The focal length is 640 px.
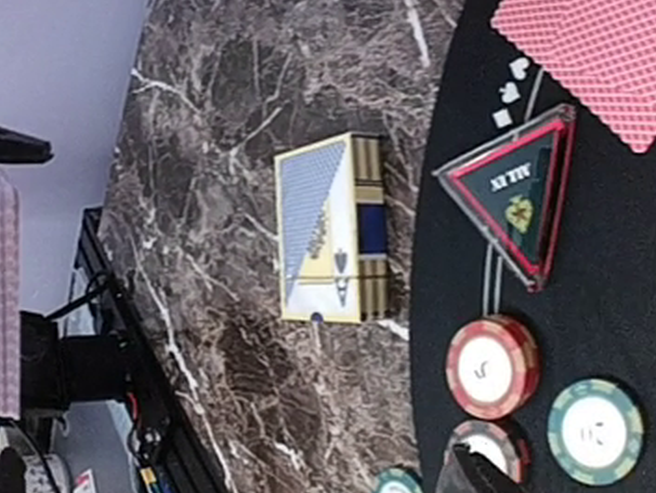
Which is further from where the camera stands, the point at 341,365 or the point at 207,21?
the point at 207,21

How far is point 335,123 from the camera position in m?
0.339

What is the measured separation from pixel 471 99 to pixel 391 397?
0.146 metres

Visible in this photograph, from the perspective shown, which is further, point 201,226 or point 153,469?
point 153,469

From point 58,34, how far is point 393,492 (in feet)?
1.676

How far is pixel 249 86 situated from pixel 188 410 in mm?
254

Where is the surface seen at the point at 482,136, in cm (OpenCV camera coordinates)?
(6.5, -4.4, 25.9)

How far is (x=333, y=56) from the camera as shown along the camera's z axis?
338 millimetres

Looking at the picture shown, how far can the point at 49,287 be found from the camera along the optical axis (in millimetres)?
715

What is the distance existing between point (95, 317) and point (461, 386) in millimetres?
476

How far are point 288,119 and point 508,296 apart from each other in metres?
0.182

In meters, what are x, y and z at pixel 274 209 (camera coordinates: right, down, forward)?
(-0.033, -0.023, 0.388)

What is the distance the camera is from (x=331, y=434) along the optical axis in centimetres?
34.4

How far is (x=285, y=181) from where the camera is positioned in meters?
0.343

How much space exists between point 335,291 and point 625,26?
179 millimetres

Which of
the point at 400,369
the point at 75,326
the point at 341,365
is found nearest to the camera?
the point at 400,369

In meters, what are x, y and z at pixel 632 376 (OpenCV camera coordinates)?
(0.108, 0.048, 0.207)

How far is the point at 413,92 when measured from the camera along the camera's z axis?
0.958ft

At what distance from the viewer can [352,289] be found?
0.986 ft

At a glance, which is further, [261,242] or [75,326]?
[75,326]

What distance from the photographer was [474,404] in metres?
0.252

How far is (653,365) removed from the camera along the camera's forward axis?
0.200 meters

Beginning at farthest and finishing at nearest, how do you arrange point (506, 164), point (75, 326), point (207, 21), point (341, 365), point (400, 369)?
1. point (75, 326)
2. point (207, 21)
3. point (341, 365)
4. point (400, 369)
5. point (506, 164)
